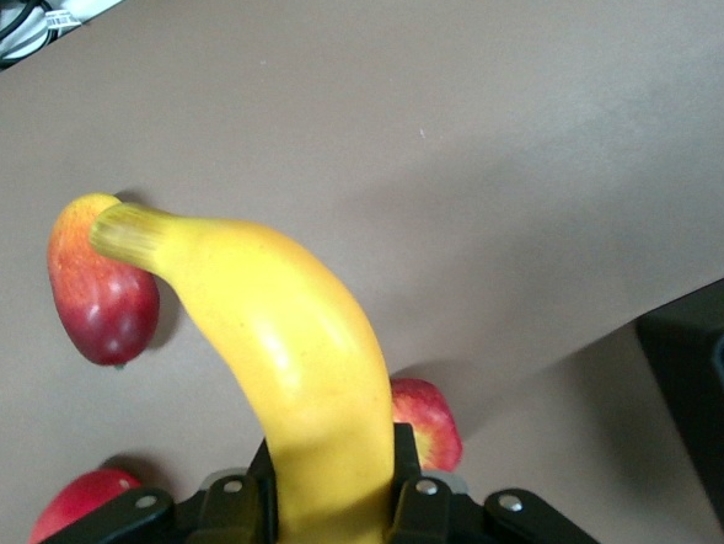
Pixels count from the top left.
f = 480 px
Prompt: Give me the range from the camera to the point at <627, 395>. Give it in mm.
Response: That's 359 millimetres.

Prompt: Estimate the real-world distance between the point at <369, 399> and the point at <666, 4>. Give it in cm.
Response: Just about 38.6 centimetres.

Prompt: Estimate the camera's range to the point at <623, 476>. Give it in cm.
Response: That's 36.2 centimetres.

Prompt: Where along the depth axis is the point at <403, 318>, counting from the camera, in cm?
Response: The camera is 36.3 centimetres from the point at <403, 318>.

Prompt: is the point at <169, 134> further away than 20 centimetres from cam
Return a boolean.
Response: True

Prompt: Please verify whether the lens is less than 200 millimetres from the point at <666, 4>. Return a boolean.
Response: False

